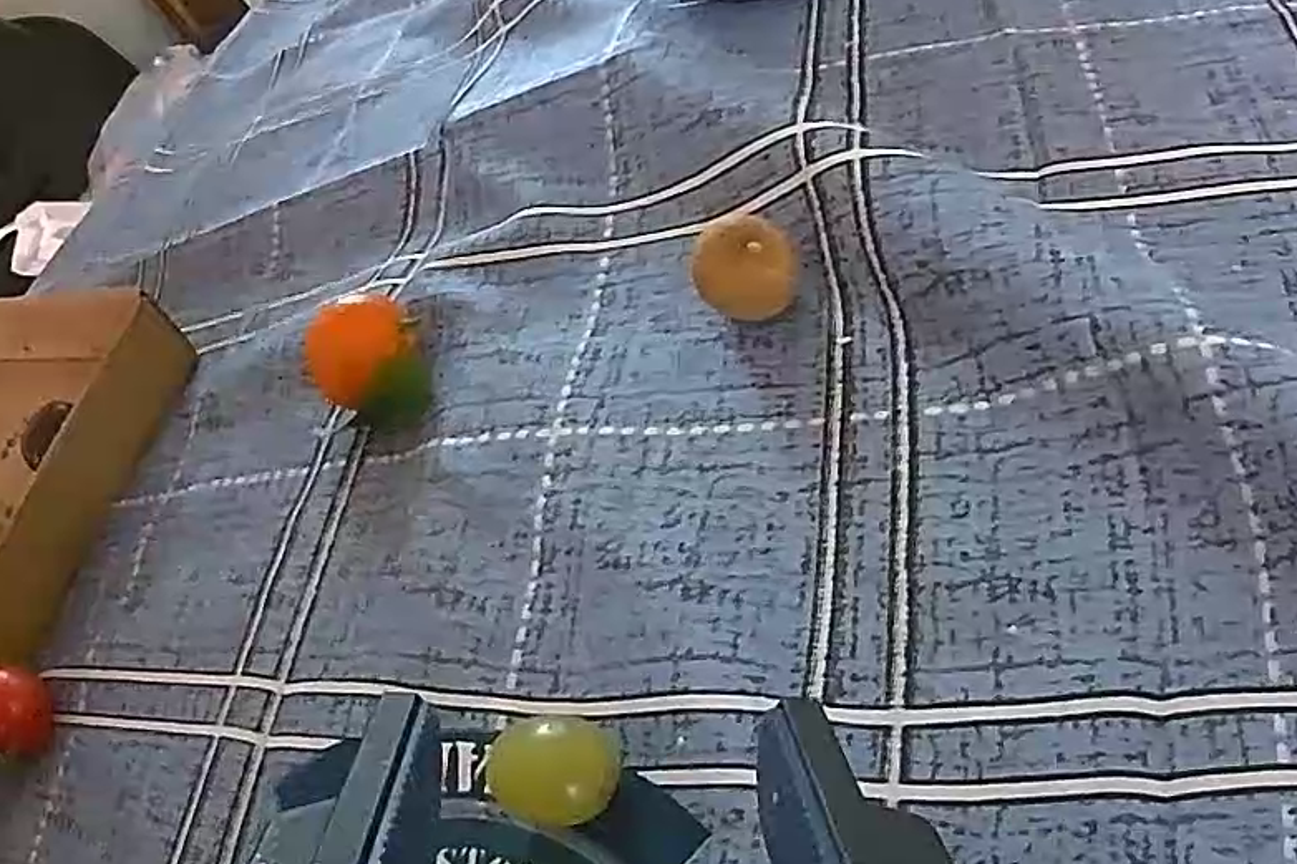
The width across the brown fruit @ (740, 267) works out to 26mm.
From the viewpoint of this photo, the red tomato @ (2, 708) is 268mm away.
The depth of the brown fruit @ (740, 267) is 242mm.
